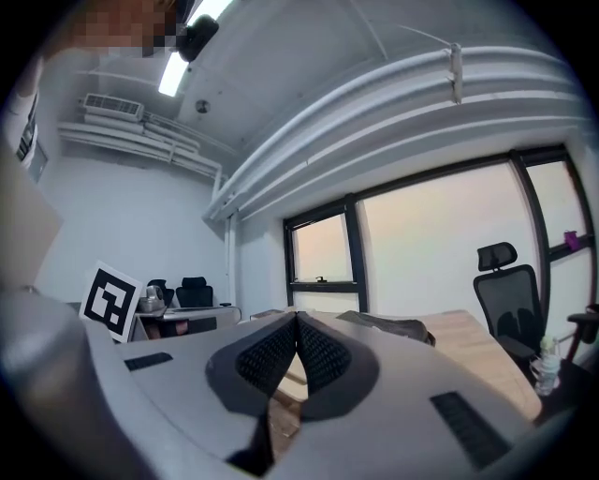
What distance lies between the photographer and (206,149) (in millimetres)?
1794

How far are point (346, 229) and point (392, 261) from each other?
0.500 metres

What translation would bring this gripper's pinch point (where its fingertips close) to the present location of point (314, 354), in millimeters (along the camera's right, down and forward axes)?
(16, 18, -31)

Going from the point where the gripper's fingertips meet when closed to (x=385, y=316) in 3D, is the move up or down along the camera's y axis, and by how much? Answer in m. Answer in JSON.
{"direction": "down", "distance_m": 0.410}

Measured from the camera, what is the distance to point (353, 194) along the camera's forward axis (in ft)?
4.116

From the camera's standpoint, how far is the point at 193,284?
160.5 centimetres

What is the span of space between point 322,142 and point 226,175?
1.782 m

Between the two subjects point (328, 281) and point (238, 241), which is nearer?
point (328, 281)

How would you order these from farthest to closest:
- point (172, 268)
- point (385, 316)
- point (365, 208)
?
point (172, 268) → point (365, 208) → point (385, 316)

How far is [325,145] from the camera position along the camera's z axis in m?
0.907

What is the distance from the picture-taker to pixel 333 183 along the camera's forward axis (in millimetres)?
1118

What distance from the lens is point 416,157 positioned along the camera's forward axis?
2.375 ft

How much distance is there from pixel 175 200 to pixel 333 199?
7.138ft

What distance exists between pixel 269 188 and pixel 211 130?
1489mm

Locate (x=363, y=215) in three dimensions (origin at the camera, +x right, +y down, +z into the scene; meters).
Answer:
(0.603, -0.260, 1.248)

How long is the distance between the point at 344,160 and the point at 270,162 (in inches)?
25.59

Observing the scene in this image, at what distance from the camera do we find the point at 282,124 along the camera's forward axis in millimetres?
1528

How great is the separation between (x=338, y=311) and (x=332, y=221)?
35.94 inches

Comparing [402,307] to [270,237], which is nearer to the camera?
[402,307]

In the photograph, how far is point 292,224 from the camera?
1.745 m

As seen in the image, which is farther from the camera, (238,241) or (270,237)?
(238,241)

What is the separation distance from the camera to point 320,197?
1314mm

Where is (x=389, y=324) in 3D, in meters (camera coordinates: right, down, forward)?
(0.430, 0.390, 0.550)

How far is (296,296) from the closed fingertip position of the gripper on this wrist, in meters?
1.654

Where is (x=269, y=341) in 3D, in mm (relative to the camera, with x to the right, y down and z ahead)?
(-16, 53, 66)

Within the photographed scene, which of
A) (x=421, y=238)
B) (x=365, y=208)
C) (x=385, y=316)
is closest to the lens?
(x=385, y=316)

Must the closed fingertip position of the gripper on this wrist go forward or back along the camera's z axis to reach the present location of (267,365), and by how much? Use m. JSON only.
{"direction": "back", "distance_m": 0.043}
